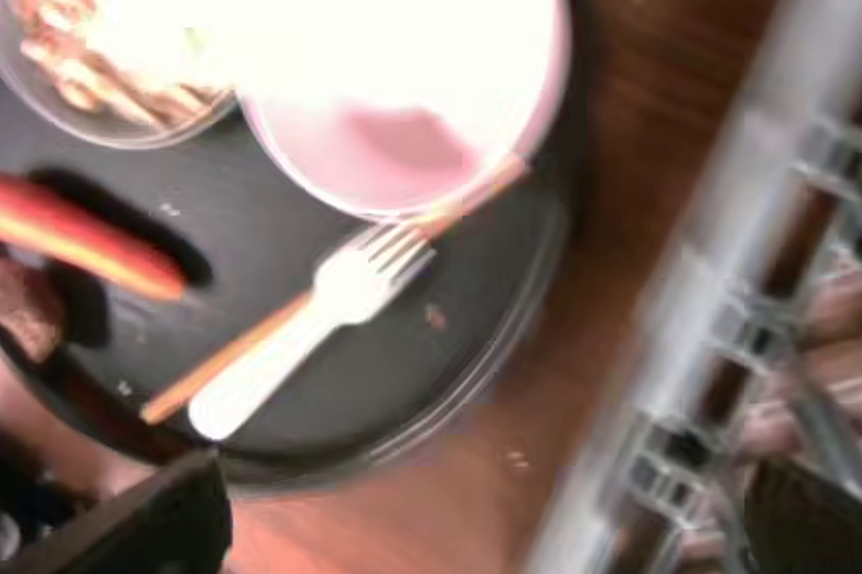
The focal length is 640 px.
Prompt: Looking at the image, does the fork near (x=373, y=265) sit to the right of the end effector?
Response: no

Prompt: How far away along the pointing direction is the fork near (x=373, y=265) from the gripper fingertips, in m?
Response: 0.165m

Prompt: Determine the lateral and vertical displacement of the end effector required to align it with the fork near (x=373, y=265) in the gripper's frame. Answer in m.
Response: left by 0.049m, down by 0.042m

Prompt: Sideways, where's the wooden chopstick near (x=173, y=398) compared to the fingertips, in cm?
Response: left by 16.2cm

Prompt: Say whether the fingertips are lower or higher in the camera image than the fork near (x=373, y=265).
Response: lower

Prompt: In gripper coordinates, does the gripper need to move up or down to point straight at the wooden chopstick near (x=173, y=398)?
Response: down

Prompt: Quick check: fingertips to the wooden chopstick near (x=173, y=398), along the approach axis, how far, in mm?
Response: 190mm

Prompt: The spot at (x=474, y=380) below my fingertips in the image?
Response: no

